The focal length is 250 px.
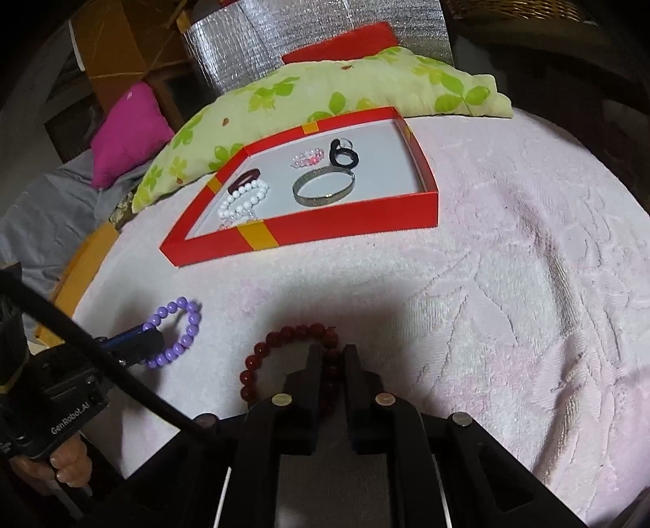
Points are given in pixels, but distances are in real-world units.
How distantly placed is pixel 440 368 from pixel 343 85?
0.434m

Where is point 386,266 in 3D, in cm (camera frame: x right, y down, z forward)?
(3.6, -1.3, 15.7)

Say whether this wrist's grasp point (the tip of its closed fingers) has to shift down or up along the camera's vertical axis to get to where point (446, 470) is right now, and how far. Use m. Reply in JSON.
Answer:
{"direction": "down", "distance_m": 0.021}

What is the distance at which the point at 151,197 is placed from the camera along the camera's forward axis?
1.562 feet

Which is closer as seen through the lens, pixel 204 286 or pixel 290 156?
pixel 204 286

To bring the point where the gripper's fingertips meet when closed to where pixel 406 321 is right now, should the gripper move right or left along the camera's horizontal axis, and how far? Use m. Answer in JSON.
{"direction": "right", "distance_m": 0.041}

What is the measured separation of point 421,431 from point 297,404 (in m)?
0.042

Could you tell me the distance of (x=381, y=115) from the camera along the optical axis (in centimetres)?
31.2

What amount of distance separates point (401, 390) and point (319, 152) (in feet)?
0.965

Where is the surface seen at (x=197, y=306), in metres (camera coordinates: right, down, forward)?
(-0.111, 0.017, 0.189)

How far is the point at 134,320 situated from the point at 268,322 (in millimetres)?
187

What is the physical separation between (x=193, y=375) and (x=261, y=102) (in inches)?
18.35

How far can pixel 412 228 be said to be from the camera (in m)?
0.171

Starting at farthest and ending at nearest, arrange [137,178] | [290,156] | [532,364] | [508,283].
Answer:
[137,178], [290,156], [508,283], [532,364]

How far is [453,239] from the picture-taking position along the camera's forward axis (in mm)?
157

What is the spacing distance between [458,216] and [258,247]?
0.164m

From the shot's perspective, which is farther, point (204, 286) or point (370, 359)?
point (204, 286)

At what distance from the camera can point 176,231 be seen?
0.794ft

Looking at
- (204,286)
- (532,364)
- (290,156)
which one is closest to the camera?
(532,364)

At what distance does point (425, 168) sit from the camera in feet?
0.580

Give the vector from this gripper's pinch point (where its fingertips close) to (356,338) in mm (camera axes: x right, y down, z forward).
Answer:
(14, -8, 5)

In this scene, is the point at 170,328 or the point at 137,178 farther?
the point at 137,178

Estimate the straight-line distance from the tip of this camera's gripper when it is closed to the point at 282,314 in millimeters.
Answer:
46

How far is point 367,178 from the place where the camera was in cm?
22.4

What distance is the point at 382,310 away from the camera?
0.140 m

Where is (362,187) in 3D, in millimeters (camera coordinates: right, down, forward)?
(30, -91, 216)

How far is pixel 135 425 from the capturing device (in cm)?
13.7
